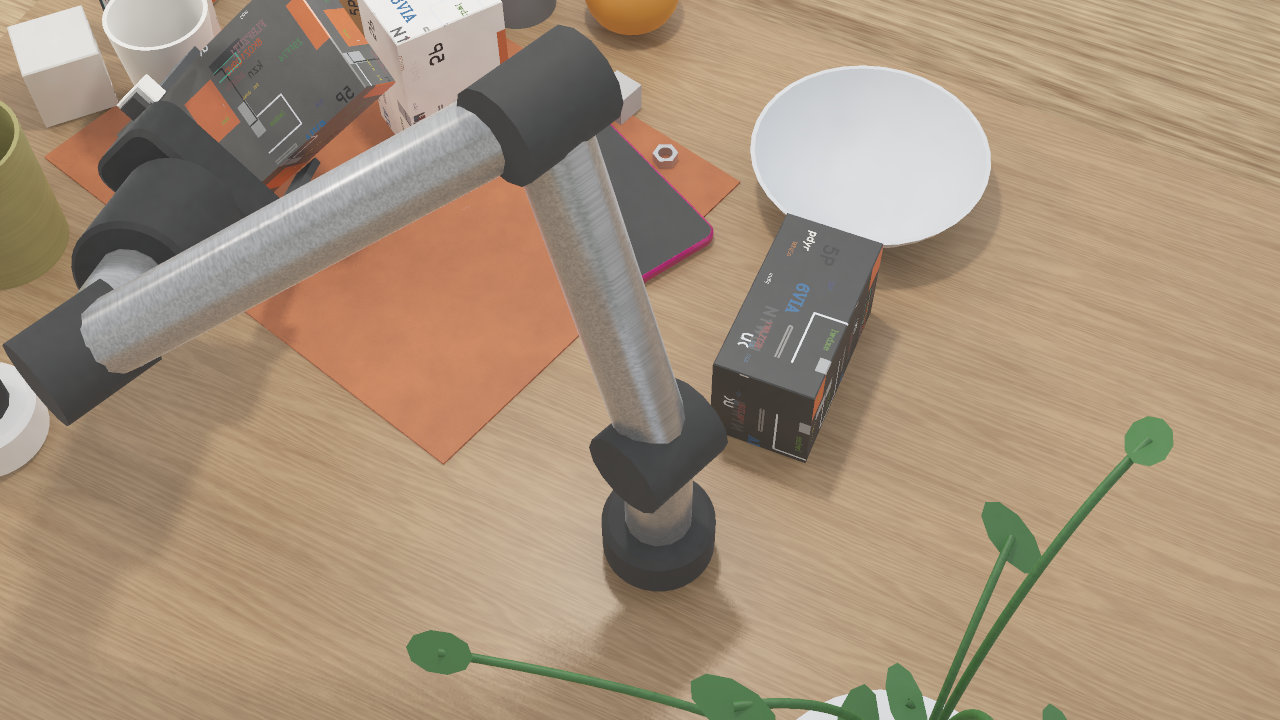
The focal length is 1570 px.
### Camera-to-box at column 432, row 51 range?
~105.4 centimeters

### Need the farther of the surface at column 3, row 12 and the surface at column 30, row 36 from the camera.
the surface at column 3, row 12

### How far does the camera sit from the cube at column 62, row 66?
~112.5 centimeters

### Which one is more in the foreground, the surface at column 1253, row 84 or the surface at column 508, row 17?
the surface at column 508, row 17

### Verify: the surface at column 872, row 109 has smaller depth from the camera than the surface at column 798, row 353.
no

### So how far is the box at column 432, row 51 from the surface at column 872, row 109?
~32.3 centimeters

